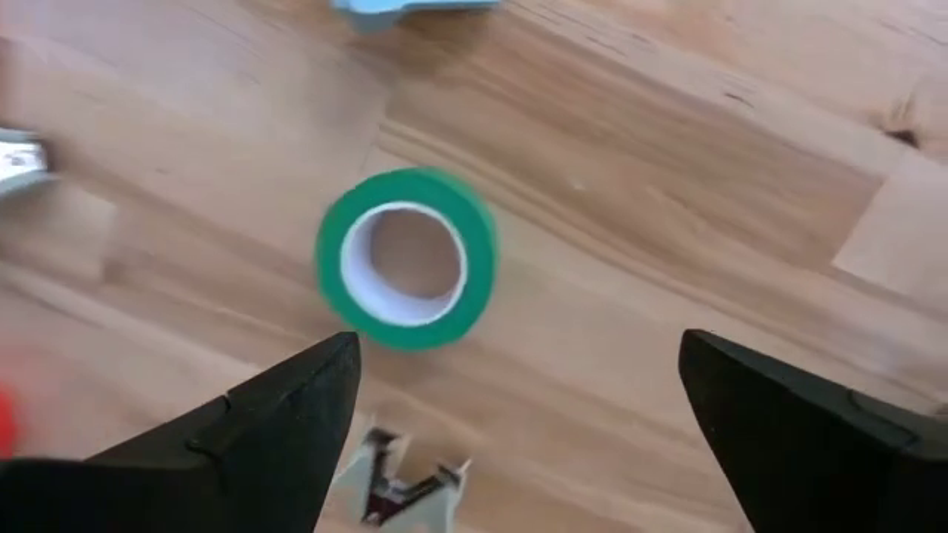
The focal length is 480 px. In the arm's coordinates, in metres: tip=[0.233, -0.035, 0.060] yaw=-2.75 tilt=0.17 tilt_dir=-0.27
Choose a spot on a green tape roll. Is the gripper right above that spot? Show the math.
Green tape roll: at (412, 323)
Where the gripper would land: (536, 264)
Error right in the picture ≈ -0.042 m
Error up in the picture ≈ -0.015 m
Picture right, in the arm's axes = (cos(yaw), sin(yaw)) = (cos(-2.75), sin(-2.75)) = (-0.924, -0.382)
Picture up, in the arm's axes = (-sin(yaw), cos(yaw)) = (0.382, -0.924)
Move = error right · picture right + error up · picture up = -0.042 · (-0.924, -0.382) + (-0.015) · (0.382, -0.924) = (0.033, 0.030) m
Target = tip + move = (0.233, -0.035) + (0.033, 0.030) = (0.266, -0.005) m
Distance to move = √(0.033² + 0.030²) = 0.045 m
Lined up (within 0.02 m)? 0.045 ≥ 0.02, so no
